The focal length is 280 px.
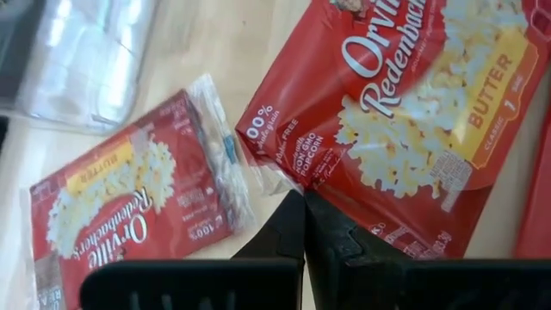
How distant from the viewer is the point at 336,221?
7.7 cm

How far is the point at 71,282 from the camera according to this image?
0.589 ft

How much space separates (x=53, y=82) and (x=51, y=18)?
0.074 meters

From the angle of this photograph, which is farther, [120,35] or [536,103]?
[120,35]

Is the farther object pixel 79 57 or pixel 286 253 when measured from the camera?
pixel 79 57

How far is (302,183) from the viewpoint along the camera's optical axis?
0.324 ft

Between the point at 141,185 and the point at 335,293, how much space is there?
15.2cm

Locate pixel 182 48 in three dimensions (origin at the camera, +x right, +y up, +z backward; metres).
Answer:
(-0.073, 0.083, -0.212)

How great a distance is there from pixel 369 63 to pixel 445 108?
3.5 centimetres

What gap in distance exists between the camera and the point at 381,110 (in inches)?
4.08

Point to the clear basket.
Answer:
[86, 59]

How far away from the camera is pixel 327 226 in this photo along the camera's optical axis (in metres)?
0.074

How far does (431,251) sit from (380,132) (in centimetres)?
4.8

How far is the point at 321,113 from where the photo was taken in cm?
10.0

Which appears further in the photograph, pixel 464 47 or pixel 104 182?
pixel 104 182

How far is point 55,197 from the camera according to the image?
0.660 ft

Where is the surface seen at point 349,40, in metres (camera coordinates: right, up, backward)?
(0.027, 0.044, -0.103)

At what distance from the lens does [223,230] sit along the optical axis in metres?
0.155
